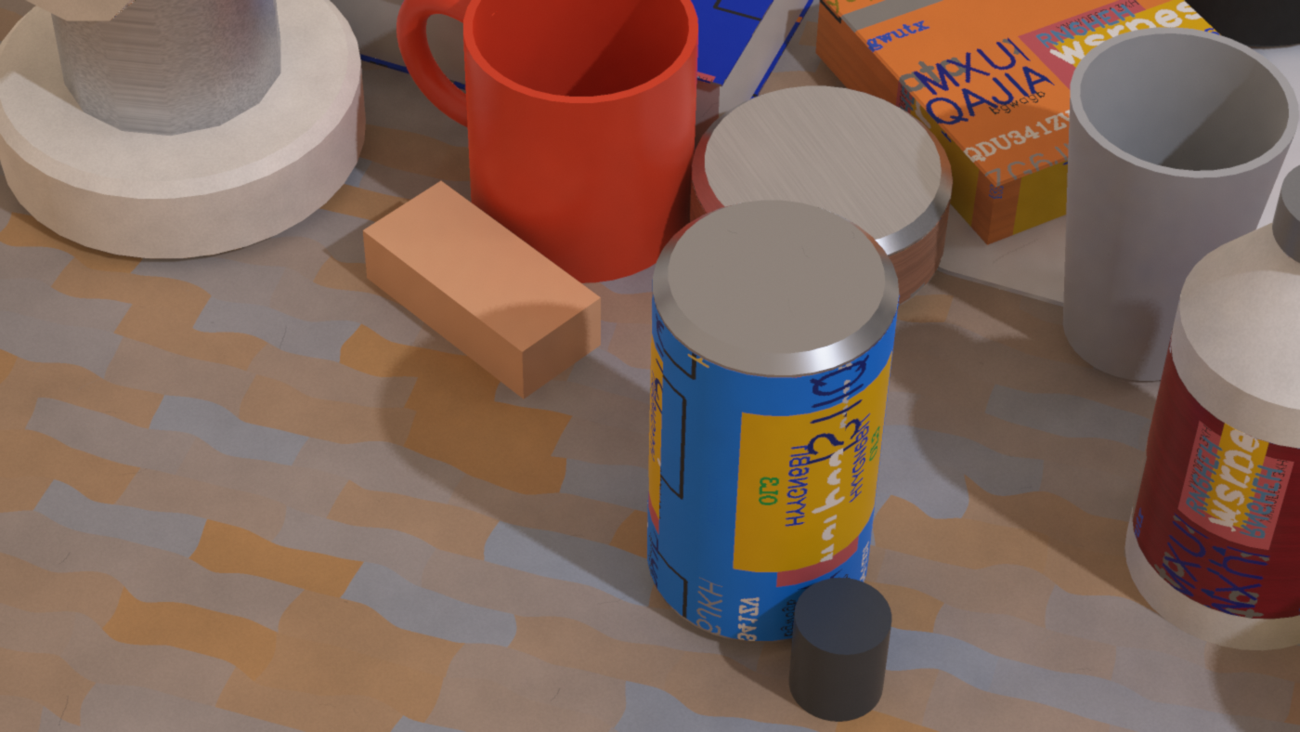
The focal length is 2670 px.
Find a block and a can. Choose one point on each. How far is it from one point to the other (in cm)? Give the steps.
Block: pixel (483, 289), depth ≈ 84.8 cm
Can: pixel (765, 411), depth ≈ 70.3 cm
Gap in the image plane ≈ 9.1 cm
Depth gap = 84.8 - 70.3 = 14.5 cm
Straight-line distance = sqrt(gap in the image plane^2 + depth gap^2) = sqrt(9.1^2 + 14.5^2) = 17.1 cm
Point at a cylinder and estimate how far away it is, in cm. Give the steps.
Position in the image: (839, 648)
Edge pixels: (792, 643), (887, 655)
Size in the image = sqrt((887 - 792)^2 + (655 - 643)^2) = 96 px
Physical size ≈ 2.7 cm
Distance from the camera = focal length * physical size / size in the image = 2670 * 2.7 / 96 = 75.1 cm
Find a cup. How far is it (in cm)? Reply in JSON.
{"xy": [1151, 206], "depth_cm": 78.7}
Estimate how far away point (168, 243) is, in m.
0.876
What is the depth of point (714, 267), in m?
0.714
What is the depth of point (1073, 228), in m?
0.824
